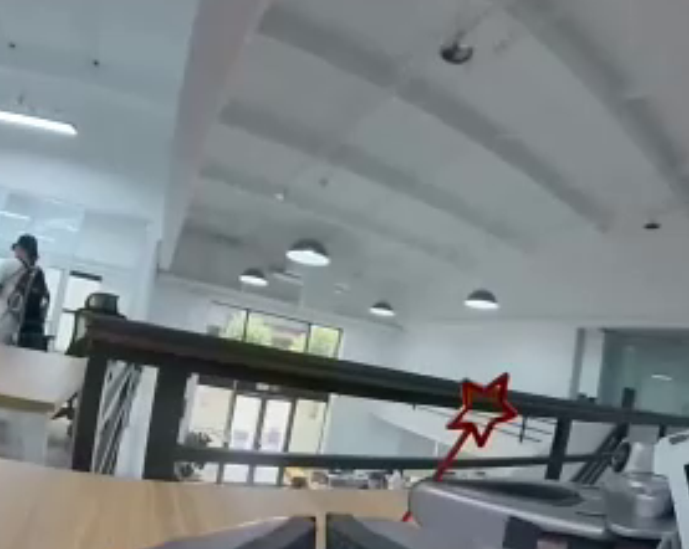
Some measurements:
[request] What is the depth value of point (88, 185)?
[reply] About 441.4 cm.
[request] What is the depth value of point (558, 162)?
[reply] About 432.4 cm.
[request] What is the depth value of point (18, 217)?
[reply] About 383.8 cm.
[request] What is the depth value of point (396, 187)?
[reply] About 527.0 cm.
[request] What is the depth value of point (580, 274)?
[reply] About 561.4 cm.
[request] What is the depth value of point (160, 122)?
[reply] About 463.3 cm.
